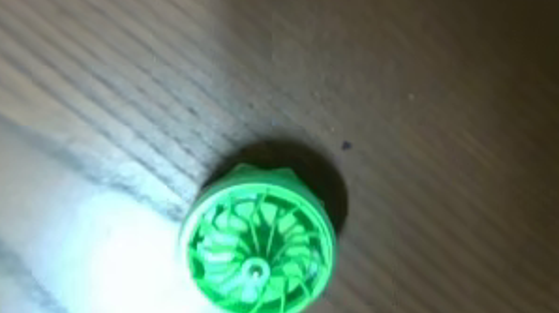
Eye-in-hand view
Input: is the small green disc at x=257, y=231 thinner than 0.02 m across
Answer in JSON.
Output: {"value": false}
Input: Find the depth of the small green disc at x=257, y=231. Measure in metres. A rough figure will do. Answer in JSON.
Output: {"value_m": 0.20}
